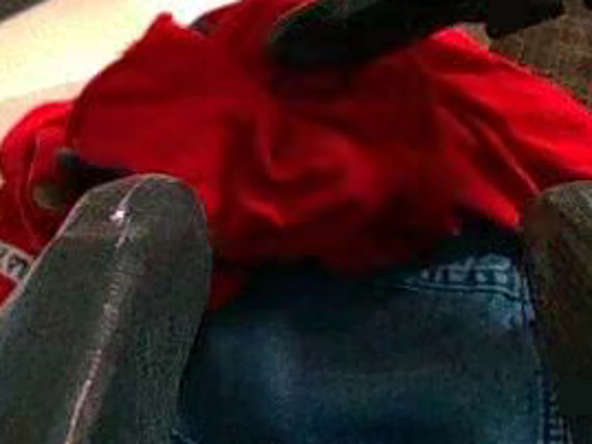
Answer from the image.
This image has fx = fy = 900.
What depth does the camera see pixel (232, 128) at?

0.364 metres

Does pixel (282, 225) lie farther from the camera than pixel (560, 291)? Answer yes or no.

yes

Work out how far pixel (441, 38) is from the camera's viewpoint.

0.369 metres

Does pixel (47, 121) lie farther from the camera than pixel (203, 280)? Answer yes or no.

yes

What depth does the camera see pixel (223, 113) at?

0.366 metres

